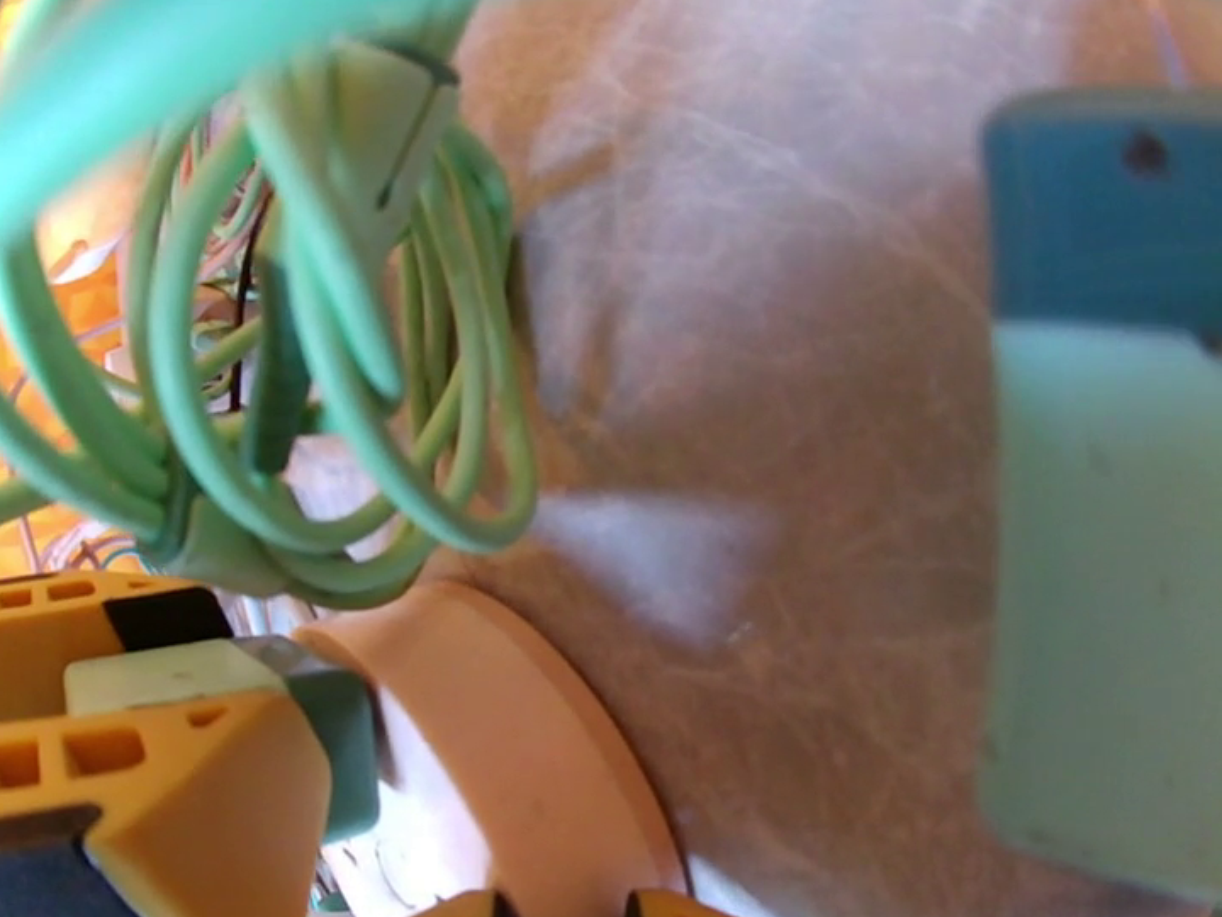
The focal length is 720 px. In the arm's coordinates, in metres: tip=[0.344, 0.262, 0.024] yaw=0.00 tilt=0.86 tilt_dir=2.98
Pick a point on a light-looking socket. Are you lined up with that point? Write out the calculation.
Light-looking socket: pixel (496, 744)
Where the gripper would land if lowered vertically: (584, 889)
Offset right in the picture ~ -0.017 m
Offset up in the picture ~ 0.017 m
Picture right, in the arm's axes = (cos(yaw), sin(yaw)) = (cos(0.00), sin(0.00)) = (1.000, 0.000)
Picture up, in the arm's axes = (-sin(yaw), cos(yaw)) = (0.000, 1.000)
Move = offset right * picture right + offset up * picture up = -0.017 * (1.000, 0.000) + 0.017 * (0.000, 1.000) = (-0.017, 0.017) m
Target = tip + move = (0.344, 0.262) + (-0.017, 0.017) = (0.327, 0.279) m
Distance to move = sqrt((-0.017)**2 + 0.017**2) = 0.024 m
Lined up (within 0.02 m)? 0.024 >= 0.02, so no
